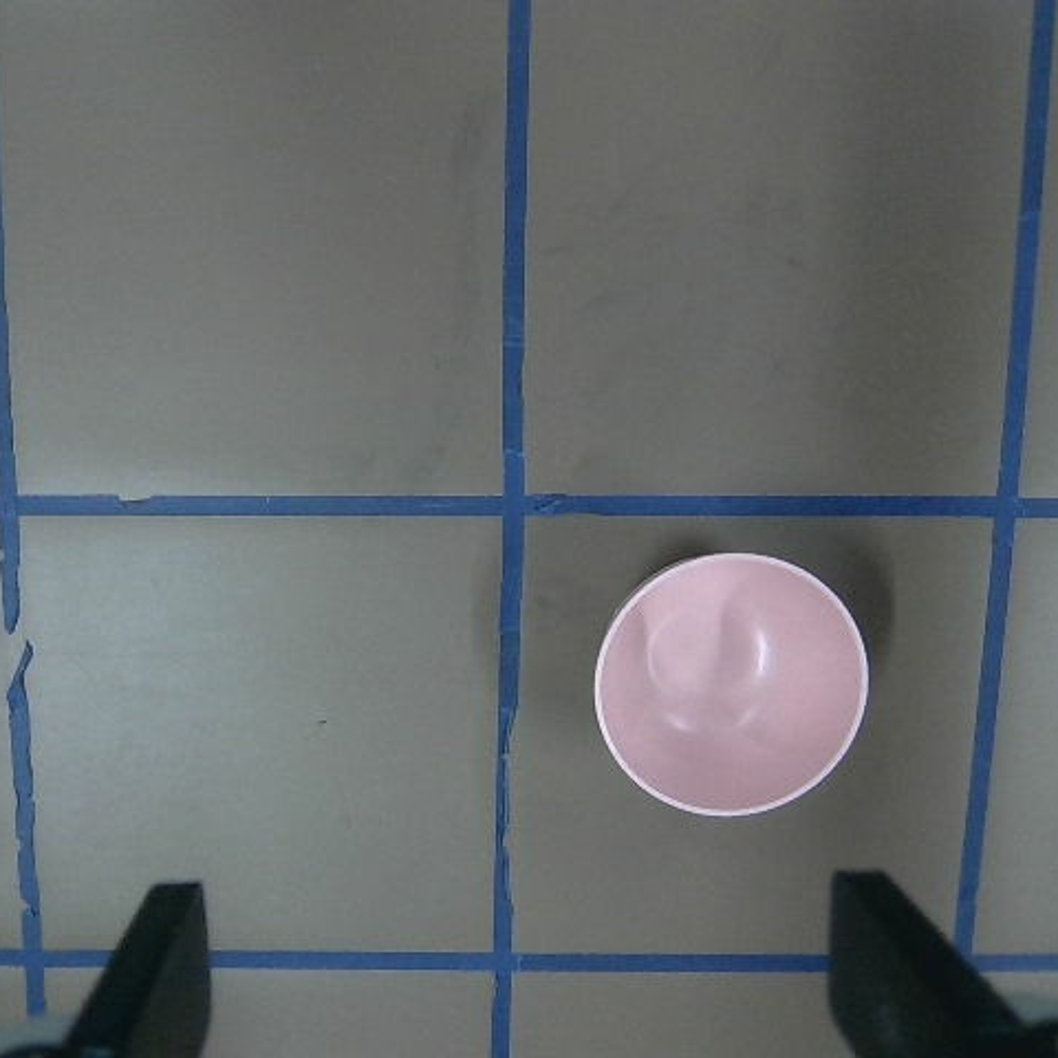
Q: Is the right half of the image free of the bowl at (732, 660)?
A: no
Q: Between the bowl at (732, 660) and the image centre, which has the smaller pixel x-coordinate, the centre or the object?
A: the centre
